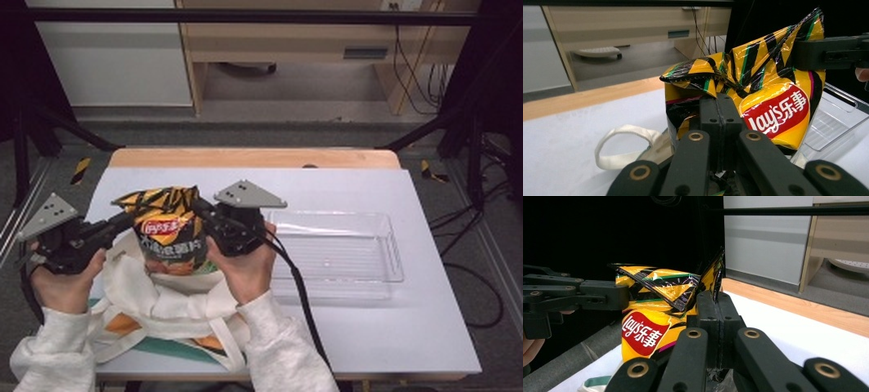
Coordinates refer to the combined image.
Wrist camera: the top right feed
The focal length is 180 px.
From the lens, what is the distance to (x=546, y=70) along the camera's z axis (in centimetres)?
117.8

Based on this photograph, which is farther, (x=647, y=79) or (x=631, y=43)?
(x=631, y=43)

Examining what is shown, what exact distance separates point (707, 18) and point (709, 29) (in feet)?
0.370

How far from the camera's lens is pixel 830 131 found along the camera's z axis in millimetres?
434

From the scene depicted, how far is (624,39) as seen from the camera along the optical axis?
4.501ft

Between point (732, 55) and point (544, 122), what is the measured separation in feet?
1.316

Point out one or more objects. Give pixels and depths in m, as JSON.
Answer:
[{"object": "chip bag", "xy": [771, 101], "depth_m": 0.111}]

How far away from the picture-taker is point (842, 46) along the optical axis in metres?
0.136

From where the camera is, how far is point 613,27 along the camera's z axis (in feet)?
4.198

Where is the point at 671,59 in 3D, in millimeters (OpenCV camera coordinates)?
(-272, -434, 1977)

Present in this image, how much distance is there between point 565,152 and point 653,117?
170 millimetres

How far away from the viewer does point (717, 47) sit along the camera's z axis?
76.73 inches

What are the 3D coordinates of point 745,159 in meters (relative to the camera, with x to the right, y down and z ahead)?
(0.018, 0.023, 0.065)

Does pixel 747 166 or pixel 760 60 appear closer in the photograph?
pixel 747 166

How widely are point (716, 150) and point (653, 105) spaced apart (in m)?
0.371

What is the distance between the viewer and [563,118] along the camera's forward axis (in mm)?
368

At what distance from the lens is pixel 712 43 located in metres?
1.904

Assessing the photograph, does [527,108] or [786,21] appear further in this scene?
[786,21]
